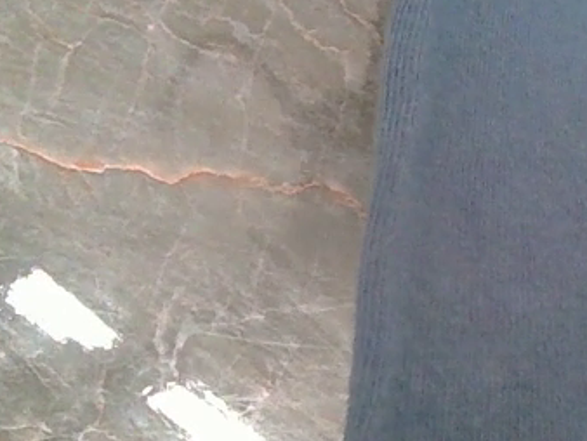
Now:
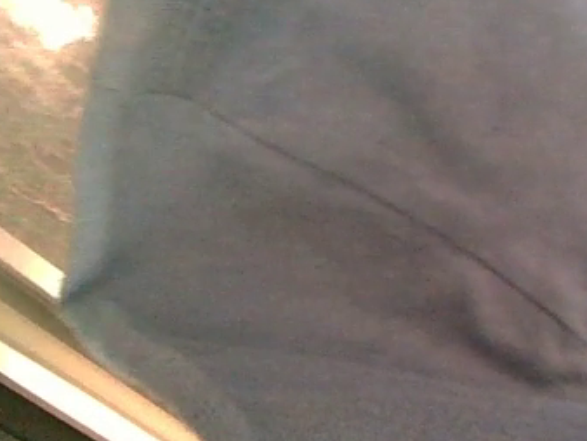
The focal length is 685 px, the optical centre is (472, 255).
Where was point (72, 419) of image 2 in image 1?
out of view
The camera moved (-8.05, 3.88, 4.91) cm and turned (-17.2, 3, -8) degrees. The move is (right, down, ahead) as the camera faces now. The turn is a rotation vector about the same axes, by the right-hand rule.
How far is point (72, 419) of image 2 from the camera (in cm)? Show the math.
In image 1: out of view, so can't triangulate
Depth ≈ 15.3 cm
